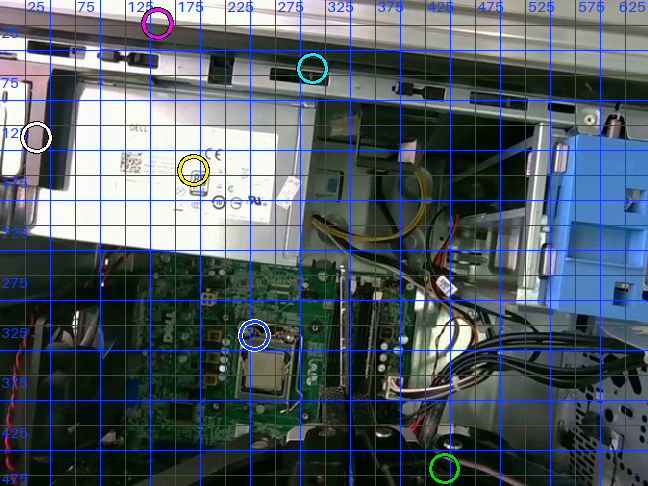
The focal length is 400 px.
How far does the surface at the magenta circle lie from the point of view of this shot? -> Roughly 17cm from the viewpoint.
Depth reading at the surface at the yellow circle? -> Approximately 19cm.
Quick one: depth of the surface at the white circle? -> Estimated at 18cm.
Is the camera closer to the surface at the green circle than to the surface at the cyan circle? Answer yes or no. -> yes
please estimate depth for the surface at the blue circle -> Roughly 33cm.
